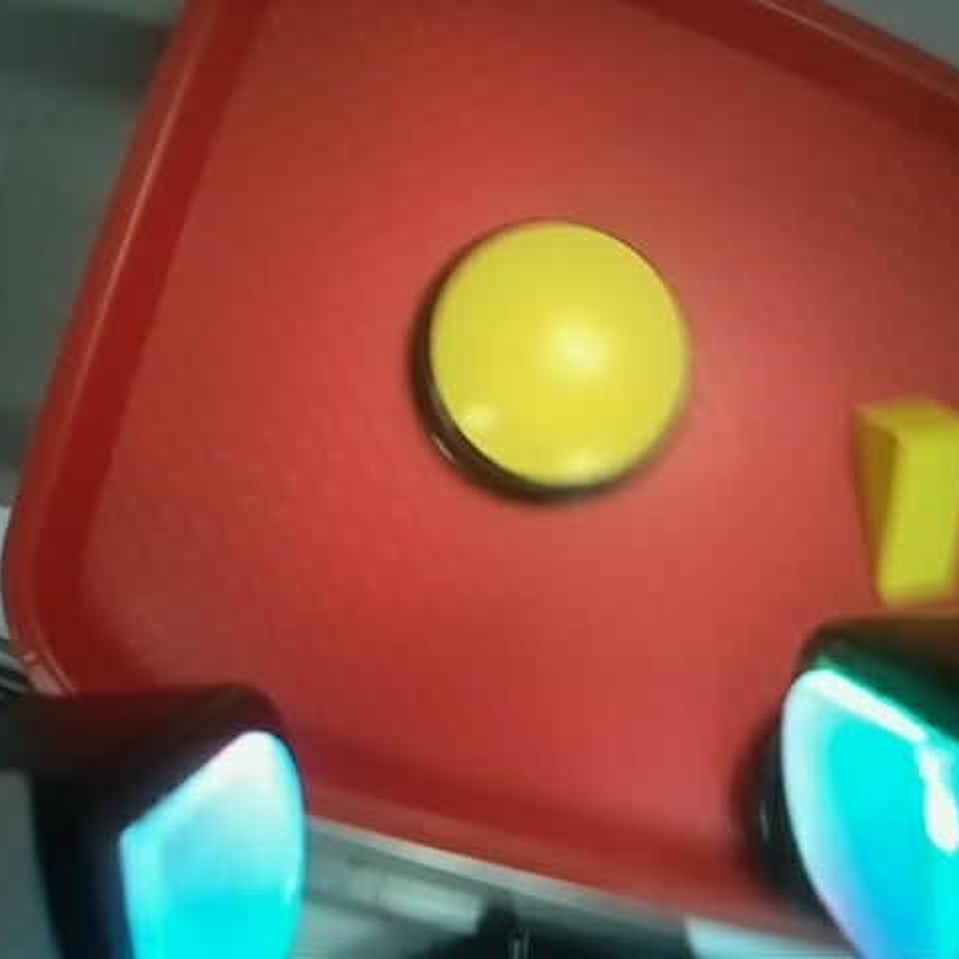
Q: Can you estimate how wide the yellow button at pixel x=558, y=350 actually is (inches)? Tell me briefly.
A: About 2.9 in across.
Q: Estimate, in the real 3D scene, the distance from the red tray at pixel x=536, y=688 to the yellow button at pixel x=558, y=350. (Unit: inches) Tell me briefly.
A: About 4.3 in apart.
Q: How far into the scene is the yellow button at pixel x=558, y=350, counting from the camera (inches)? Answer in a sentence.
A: The camera is 7.1 in from the yellow button at pixel x=558, y=350.
